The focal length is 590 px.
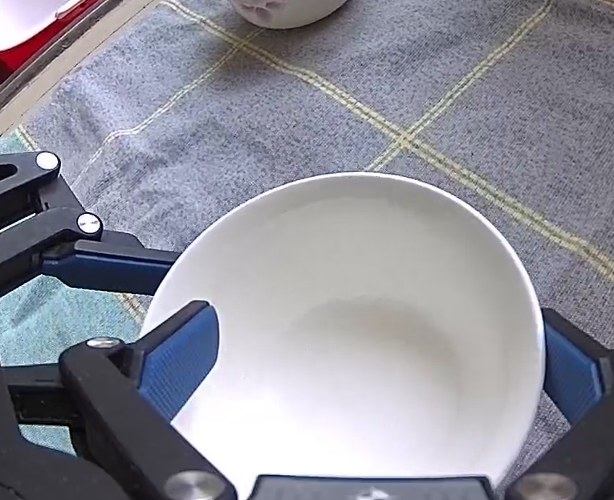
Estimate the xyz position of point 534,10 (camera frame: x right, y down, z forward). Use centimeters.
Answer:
(13.2, -13.8, 31.1)

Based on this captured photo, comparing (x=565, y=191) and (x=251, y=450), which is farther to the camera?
(x=565, y=191)

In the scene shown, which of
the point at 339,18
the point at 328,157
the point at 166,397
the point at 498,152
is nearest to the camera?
the point at 166,397

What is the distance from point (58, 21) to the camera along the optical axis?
492 mm

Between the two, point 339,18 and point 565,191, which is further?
point 339,18

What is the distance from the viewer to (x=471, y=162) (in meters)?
0.275

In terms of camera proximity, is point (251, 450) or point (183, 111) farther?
point (183, 111)

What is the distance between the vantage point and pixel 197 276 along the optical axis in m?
0.164

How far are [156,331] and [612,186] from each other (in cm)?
21.2

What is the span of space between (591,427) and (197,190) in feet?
0.908

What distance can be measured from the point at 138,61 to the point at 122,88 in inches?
1.13

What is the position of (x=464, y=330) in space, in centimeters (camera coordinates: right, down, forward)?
(3.7, 2.0, 13.8)

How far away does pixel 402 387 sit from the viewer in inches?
5.71

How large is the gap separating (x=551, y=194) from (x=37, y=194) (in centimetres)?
21.0

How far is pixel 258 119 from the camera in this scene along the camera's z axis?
1.067 ft

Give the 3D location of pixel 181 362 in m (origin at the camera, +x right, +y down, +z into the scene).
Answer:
(-0.026, 0.024, 0.121)

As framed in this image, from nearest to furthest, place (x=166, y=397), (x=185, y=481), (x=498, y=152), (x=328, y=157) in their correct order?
(x=185, y=481) → (x=166, y=397) → (x=498, y=152) → (x=328, y=157)

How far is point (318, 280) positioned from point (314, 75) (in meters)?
0.199

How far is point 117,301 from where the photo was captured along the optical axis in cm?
30.0

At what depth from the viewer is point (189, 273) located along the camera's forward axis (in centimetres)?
16.4

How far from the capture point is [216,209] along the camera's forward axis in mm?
310

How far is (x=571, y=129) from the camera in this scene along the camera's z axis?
0.866 feet

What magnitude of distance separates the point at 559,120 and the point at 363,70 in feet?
0.374
